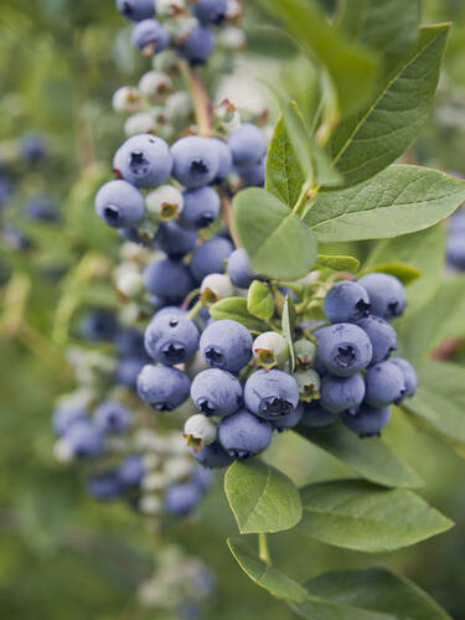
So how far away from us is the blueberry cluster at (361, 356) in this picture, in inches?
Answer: 10.3 inches
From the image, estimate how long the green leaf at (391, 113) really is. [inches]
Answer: 2.0 inches
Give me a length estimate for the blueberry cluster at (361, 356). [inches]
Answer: 1.8 inches
